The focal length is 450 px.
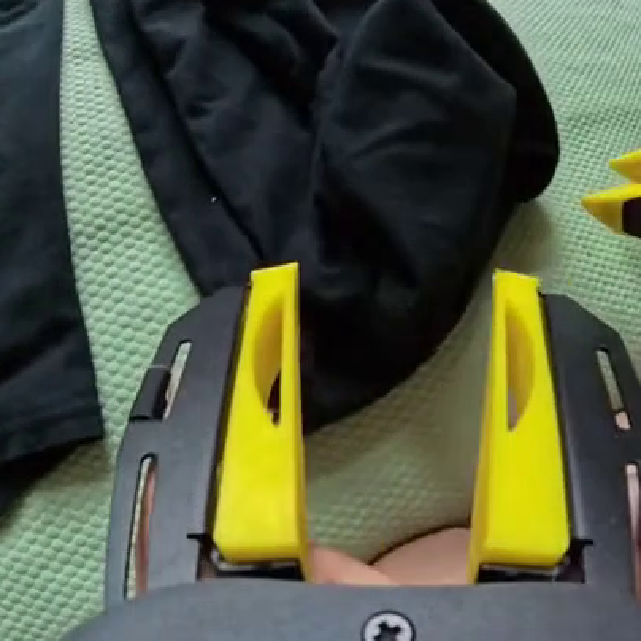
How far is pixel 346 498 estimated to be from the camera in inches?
9.40

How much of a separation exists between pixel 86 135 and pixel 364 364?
0.795 feet

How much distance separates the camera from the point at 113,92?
0.29 metres

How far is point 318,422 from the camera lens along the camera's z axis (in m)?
0.24

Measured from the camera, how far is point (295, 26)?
27.5 cm

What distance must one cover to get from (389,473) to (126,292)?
0.19m

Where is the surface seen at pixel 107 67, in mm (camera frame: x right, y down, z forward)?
(-171, -187, 292)

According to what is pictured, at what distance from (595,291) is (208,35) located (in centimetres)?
34.8

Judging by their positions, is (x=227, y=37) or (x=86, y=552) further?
(x=227, y=37)

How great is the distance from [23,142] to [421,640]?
1.104ft

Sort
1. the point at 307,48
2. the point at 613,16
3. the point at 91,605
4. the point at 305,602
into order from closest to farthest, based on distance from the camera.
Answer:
the point at 305,602
the point at 91,605
the point at 307,48
the point at 613,16

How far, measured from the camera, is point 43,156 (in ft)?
0.84

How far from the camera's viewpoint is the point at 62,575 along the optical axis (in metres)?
0.22

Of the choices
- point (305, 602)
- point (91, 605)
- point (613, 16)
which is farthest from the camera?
point (613, 16)

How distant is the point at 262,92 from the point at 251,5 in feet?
0.25

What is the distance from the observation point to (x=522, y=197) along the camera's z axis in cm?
27.7

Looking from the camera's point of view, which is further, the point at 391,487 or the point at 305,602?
the point at 391,487

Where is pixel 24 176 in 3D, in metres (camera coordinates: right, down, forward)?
(-0.196, -0.088, 0.250)

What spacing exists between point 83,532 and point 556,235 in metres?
0.37

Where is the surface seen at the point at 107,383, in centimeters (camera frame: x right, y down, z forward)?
(-12.5, 3.7, 24.6)

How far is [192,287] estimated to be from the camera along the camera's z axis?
0.27 meters

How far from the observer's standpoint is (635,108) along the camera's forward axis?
35.6 cm

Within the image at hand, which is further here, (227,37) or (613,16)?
(613,16)
